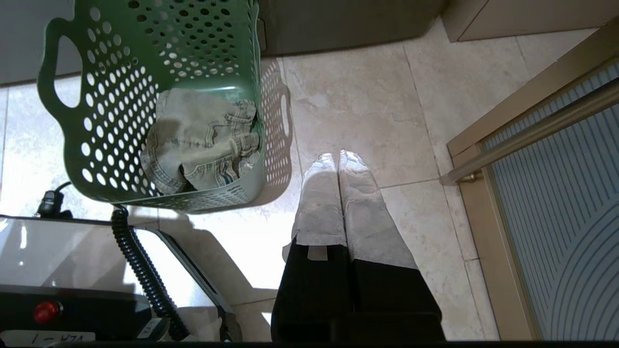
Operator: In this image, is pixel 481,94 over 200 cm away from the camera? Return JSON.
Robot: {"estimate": false}
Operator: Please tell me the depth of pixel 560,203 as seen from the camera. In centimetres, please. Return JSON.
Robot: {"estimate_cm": 48.2}
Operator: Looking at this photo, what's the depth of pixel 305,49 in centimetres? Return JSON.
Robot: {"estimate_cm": 80.3}
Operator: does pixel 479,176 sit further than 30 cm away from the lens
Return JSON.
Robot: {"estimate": true}
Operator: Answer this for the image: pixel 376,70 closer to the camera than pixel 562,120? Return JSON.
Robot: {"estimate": false}
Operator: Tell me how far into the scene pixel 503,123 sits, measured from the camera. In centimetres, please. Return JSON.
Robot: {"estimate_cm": 58.0}
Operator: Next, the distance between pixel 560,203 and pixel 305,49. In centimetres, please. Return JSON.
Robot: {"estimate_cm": 63.4}
